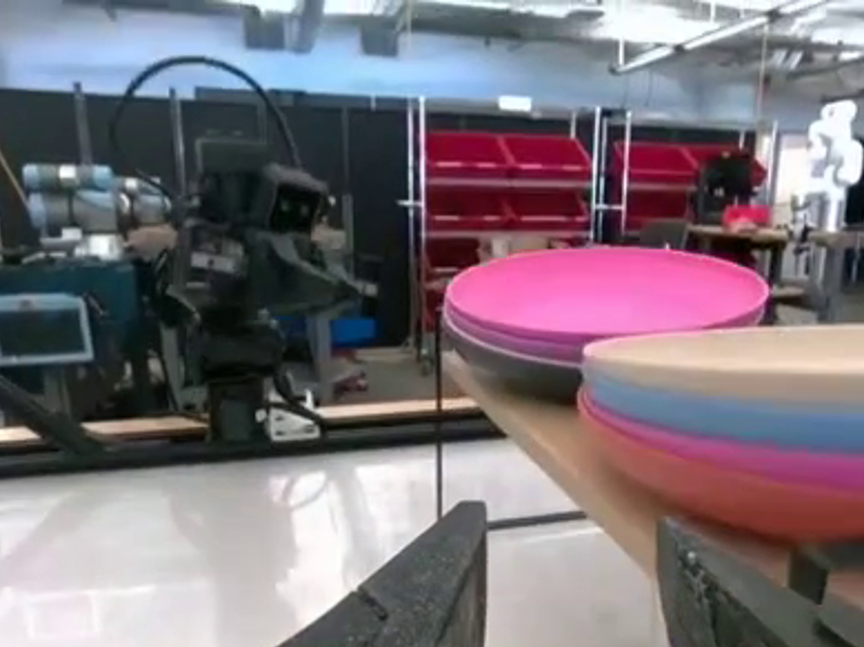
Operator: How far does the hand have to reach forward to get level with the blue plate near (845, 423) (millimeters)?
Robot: Counting only the direction the gripper points, the blue plate near (845, 423) is ahead of the jaw tips by 83 mm.
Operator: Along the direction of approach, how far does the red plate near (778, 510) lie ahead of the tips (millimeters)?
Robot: Ignoring sideways offset, the red plate near (778, 510) is ahead of the fingertips along the gripper's pointing direction by 90 mm.
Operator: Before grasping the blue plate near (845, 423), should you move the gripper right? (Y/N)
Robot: Y
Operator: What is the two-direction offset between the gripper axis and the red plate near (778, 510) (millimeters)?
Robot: Aligning the claw with the red plate near (778, 510) in the gripper frame takes 73 mm to the right and 47 mm down.
